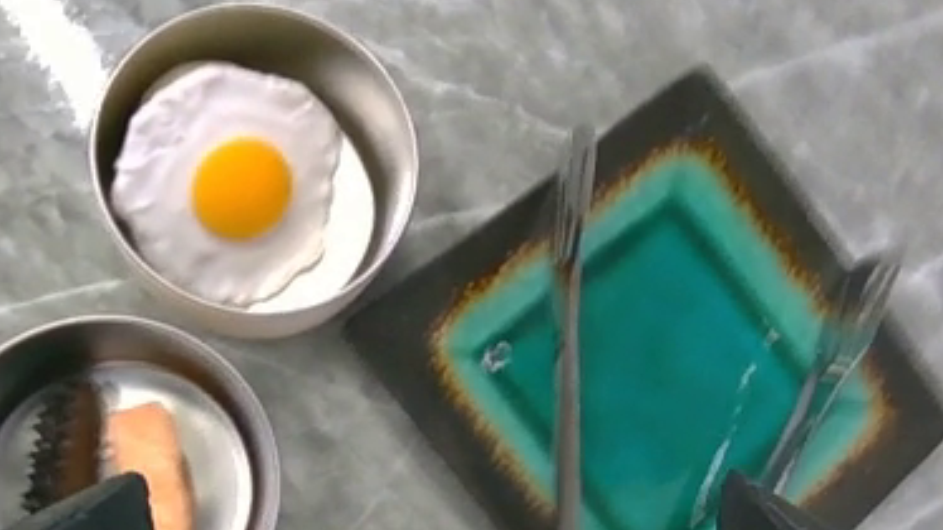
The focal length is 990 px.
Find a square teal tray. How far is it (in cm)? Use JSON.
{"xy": [709, 268], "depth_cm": 44.7}
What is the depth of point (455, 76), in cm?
44.0
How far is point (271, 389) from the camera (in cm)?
40.5
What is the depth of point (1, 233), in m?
0.388
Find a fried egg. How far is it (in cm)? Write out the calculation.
Pixel: (228, 162)
Edges: (118, 157), (329, 209)
Apparent size = sqrt((329 - 118)^2 + (209 - 157)^2) = 217 px
True size: about 8.1 cm
Depth = focal length * true size / apparent size = 990 * 8.1 / 217 = 37.0 cm
